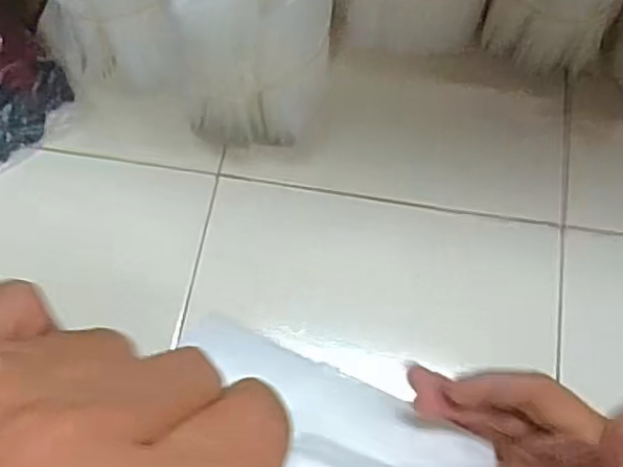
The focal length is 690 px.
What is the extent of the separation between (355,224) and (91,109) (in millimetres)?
269

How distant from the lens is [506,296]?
0.644m

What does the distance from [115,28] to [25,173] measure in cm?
15.6

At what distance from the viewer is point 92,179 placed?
0.621m

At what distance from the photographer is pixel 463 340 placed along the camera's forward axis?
64.9cm

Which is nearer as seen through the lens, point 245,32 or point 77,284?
point 245,32

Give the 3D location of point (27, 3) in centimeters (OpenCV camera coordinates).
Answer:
(-28.0, -22.6, 66.4)

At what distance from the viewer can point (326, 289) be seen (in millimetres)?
645

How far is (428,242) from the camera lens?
2.119 ft

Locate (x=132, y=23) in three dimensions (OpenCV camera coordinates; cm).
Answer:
(-14.4, -16.9, 54.5)

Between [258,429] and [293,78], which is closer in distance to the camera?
[258,429]

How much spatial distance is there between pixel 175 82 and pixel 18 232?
0.192m

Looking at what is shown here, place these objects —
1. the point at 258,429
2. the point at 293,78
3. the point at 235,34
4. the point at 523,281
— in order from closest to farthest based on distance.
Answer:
the point at 258,429
the point at 235,34
the point at 293,78
the point at 523,281

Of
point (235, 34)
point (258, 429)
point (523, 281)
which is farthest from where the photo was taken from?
point (523, 281)

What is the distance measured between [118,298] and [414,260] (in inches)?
10.80

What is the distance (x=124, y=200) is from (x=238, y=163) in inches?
4.33

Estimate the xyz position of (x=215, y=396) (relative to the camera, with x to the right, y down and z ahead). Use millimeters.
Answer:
(-23, 39, 162)

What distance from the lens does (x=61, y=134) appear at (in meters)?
0.622

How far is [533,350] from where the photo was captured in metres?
0.637

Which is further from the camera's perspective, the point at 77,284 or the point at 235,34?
the point at 77,284

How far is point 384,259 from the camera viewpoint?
64.8 centimetres

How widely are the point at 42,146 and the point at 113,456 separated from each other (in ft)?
1.781

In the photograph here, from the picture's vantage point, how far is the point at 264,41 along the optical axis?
20.62 inches
